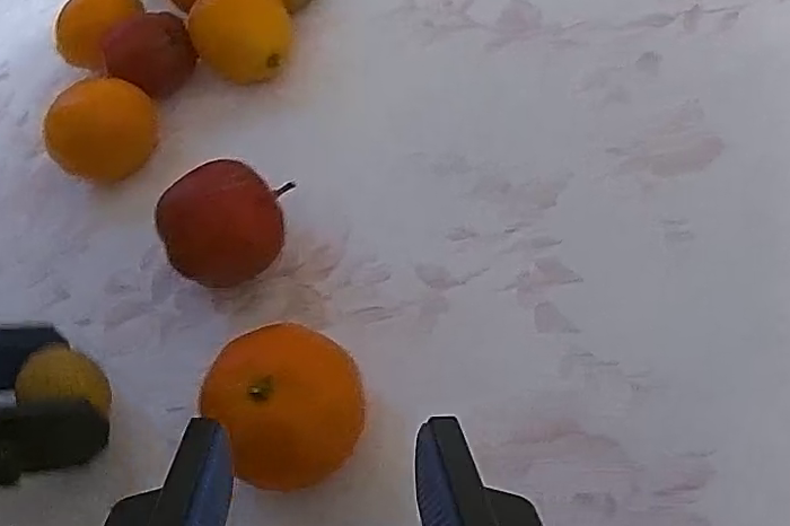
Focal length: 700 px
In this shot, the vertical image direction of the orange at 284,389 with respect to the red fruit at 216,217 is down.
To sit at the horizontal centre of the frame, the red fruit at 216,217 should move right.
